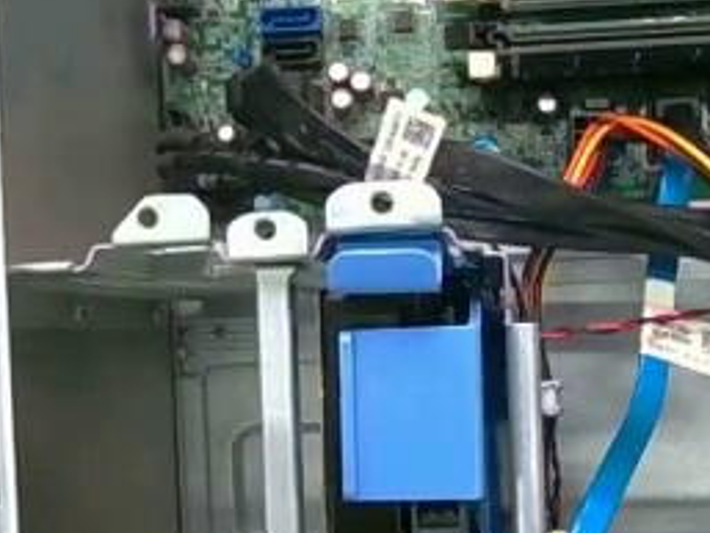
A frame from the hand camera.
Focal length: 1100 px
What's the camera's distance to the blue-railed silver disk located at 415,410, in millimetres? I'd say 164mm.
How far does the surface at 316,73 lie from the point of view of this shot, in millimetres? Looks like 312mm.
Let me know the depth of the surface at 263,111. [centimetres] 26.5cm, roughly.
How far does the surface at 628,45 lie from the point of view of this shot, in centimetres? 28.2cm, roughly.
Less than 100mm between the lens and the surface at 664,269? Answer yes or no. no
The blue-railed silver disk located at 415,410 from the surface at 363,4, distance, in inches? I get 6.9in.
